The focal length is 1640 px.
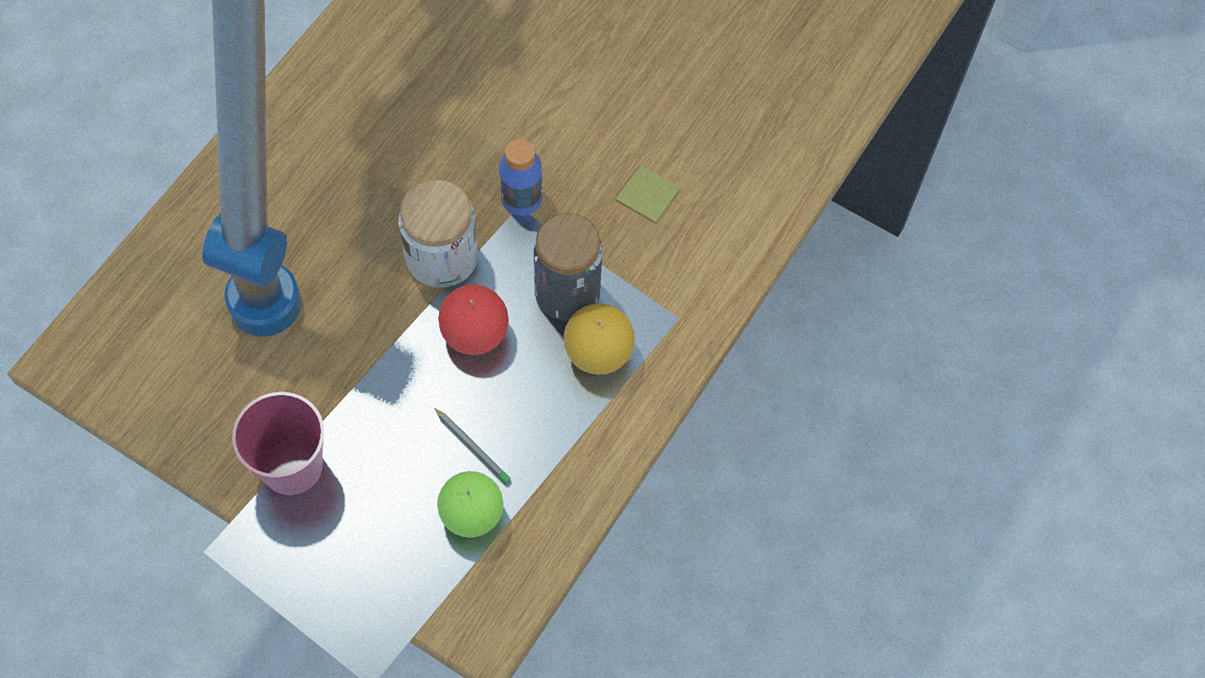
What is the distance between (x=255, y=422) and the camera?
5.198 ft

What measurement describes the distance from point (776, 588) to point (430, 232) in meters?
1.02

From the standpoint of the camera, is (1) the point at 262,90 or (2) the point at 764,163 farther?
(2) the point at 764,163

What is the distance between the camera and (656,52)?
6.066 ft

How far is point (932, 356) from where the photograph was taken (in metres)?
2.58

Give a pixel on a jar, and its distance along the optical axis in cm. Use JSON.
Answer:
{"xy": [567, 265], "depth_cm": 160.0}

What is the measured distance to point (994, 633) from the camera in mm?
2401

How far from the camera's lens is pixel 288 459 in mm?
1631

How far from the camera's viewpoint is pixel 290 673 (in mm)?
2351

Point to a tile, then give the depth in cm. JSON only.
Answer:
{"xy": [648, 194], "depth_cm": 176.7}

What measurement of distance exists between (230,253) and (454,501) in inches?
12.53

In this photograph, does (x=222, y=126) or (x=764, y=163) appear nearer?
(x=222, y=126)

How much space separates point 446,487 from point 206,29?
1499 millimetres

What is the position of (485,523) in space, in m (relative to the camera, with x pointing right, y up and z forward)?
(-0.112, -0.176, 1.567)

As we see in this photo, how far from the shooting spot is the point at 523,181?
5.559ft

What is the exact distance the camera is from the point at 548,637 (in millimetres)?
2382

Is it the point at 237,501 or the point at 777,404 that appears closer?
the point at 237,501

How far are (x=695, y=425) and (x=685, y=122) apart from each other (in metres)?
0.81

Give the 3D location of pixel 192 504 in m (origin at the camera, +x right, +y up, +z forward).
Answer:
(-0.613, -0.248, 2.452)
